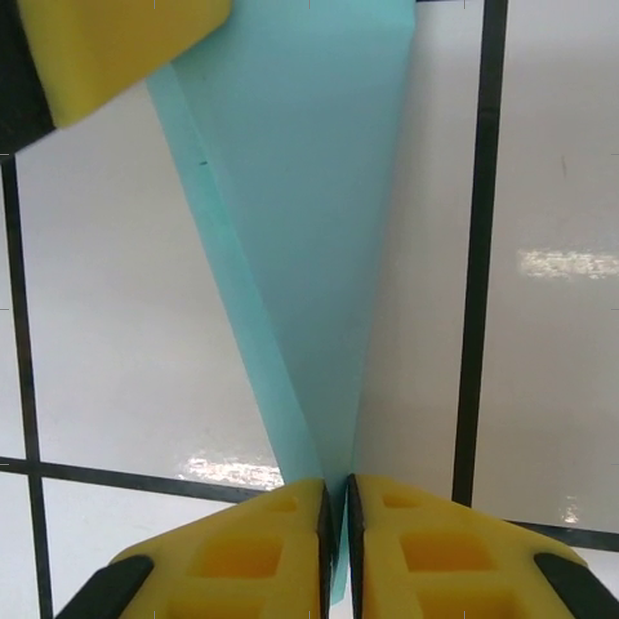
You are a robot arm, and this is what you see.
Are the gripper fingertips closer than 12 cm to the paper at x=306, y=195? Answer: Yes.
